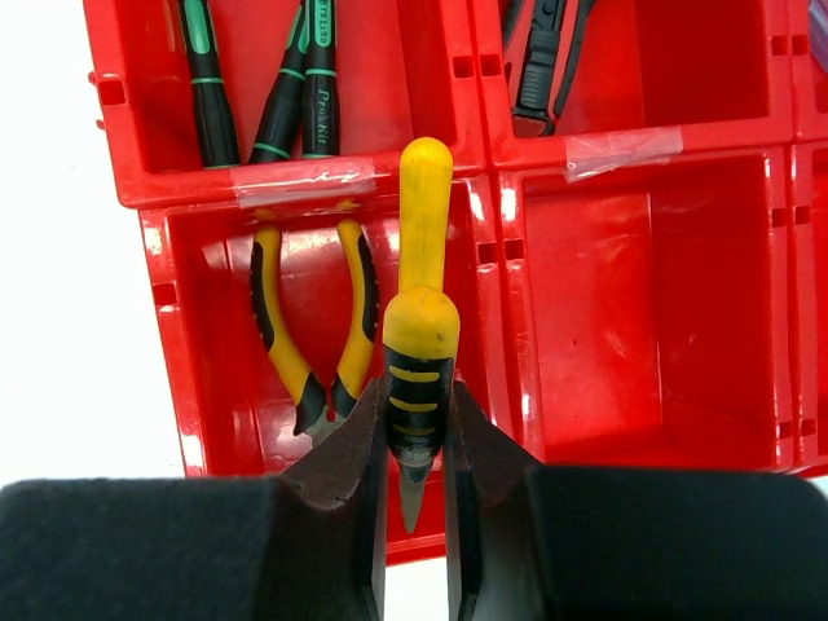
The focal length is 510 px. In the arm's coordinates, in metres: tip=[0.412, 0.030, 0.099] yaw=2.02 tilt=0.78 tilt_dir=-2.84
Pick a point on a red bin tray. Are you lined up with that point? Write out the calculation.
Red bin tray: pixel (647, 285)
Where the gripper would land, going straight down: (413, 393)
Offset right in the image ~ 0.144 m
Offset up in the image ~ 0.028 m
Image right, in the arm's axes = (cos(yaw), sin(yaw)) = (cos(2.02), sin(2.02)) = (-0.434, 0.901)
Image up, in the arm's axes = (-sin(yaw), cos(yaw)) = (-0.901, -0.434)
Move = offset right * image right + offset up * image up = 0.144 * (-0.434, 0.901) + 0.028 * (-0.901, -0.434) = (-0.088, 0.118) m
New position = tip + move = (0.412, 0.030) + (-0.088, 0.118) = (0.324, 0.148) m
Length of the move = sqrt((-0.088)**2 + 0.118**2) = 0.147 m
Lined up (within 0.02 m)? 0.147 >= 0.02, so no
